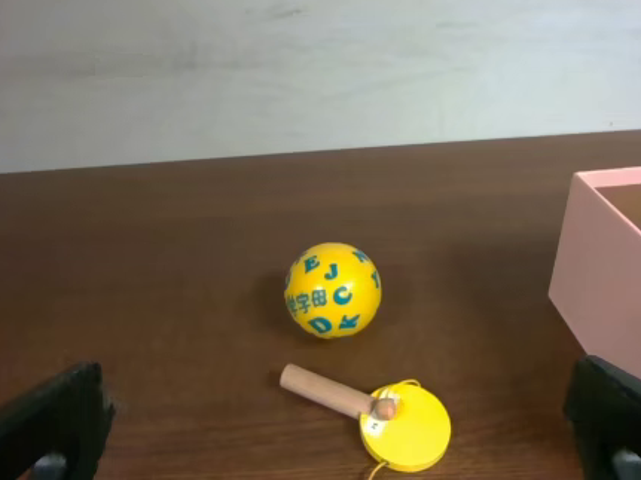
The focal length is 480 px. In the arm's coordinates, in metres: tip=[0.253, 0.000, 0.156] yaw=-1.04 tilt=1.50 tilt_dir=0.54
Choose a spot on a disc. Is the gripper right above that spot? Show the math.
Disc: at (405, 440)
Spot straight below the gripper: below the image
Offset right in the image ≈ 0.025 m
Offset up in the image ≈ 0.096 m
Image right, in the arm's axes = (cos(yaw), sin(yaw)) = (cos(-1.04), sin(-1.04)) = (0.506, -0.862)
Image up, in the arm's axes = (-sin(yaw), cos(yaw)) = (0.862, 0.506)
Move = offset right * image right + offset up * image up = 0.025 * (0.506, -0.862) + 0.096 * (0.862, 0.506) = (0.095, 0.027) m
Target = tip + move = (0.253, 0.000) + (0.095, 0.027) = (0.348, 0.027) m
Length of the move = sqrt(0.095^2 + 0.027^2) = 0.099 m
Lined up (within 0.02 m)? 0.099 >= 0.02, so no
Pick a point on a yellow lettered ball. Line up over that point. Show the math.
Yellow lettered ball: at (332, 284)
Spot straight below the gripper: below the image
Offset right in the image ≈ -0.015 m
Offset up in the image ≈ 0.188 m
Image right, in the arm's axes = (cos(yaw), sin(yaw)) = (cos(-1.04), sin(-1.04)) = (0.506, -0.862)
Image up, in the arm's axes = (-sin(yaw), cos(yaw)) = (0.862, 0.506)
Move = offset right * image right + offset up * image up = -0.015 * (0.506, -0.862) + 0.188 * (0.862, 0.506) = (0.154, 0.108) m
Target = tip + move = (0.253, 0.000) + (0.154, 0.108) = (0.407, 0.108) m
Length of the move = sqrt(0.154^2 + 0.108^2) = 0.188 m
Lined up before moving (within 0.02 m)? 0.188 >= 0.02, so no
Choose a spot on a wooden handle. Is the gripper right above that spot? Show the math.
Wooden handle: at (351, 403)
Spot straight below the gripper: below the image
Offset right in the image ≈ -0.003 m
Offset up in the image ≈ 0.119 m
Image right, in the arm's axes = (cos(yaw), sin(yaw)) = (cos(-1.04), sin(-1.04)) = (0.506, -0.862)
Image up, in the arm's axes = (-sin(yaw), cos(yaw)) = (0.862, 0.506)
Move = offset right * image right + offset up * image up = -0.003 * (0.506, -0.862) + 0.119 * (0.862, 0.506) = (0.101, 0.063) m
Target = tip + move = (0.253, 0.000) + (0.101, 0.063) = (0.354, 0.063) m
Length of the move = sqrt(0.101^2 + 0.063^2) = 0.119 m
Lined up (within 0.02 m)? 0.119 >= 0.02, so no
